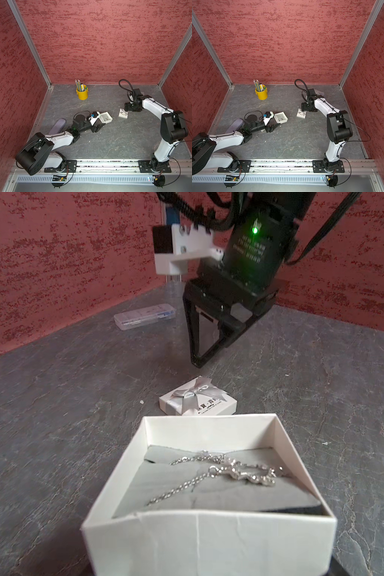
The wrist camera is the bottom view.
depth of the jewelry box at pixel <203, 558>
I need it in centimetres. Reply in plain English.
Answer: In camera coordinates, the jewelry box at pixel <203, 558> has a depth of 7.1 centimetres.
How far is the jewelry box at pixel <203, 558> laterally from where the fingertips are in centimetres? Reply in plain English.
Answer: The lateral shift required before the jaws line up with the jewelry box at pixel <203, 558> is 0.2 centimetres to the left.
